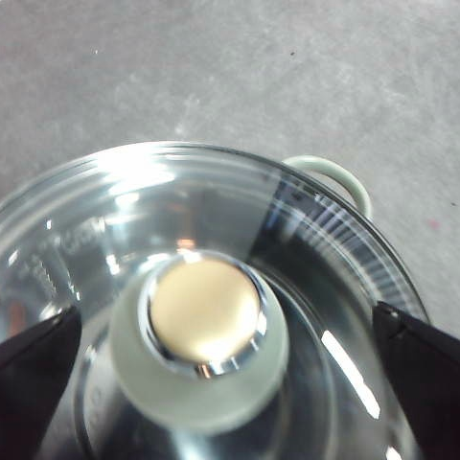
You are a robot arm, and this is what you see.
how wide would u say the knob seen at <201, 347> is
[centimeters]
6.9 cm
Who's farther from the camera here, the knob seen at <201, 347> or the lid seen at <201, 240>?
the lid
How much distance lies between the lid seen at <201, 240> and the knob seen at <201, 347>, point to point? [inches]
5.5 in
